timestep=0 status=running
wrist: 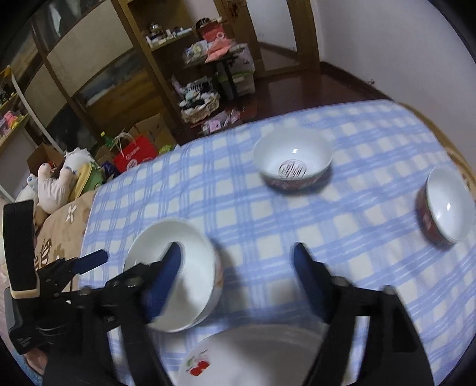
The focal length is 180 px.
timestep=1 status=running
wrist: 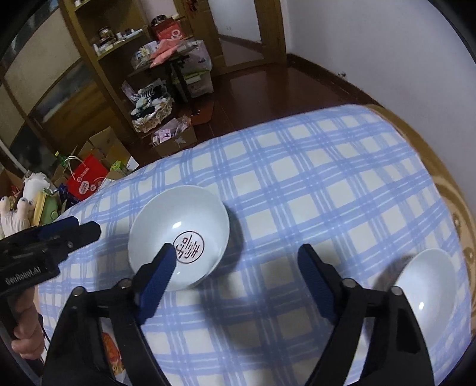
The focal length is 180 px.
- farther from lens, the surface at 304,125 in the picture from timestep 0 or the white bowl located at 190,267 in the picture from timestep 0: surface at 304,125 in the picture from timestep 0
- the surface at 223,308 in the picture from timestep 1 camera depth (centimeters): 16.0
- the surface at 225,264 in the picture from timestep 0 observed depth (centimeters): 22.2
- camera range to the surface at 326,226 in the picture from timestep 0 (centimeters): 20.7
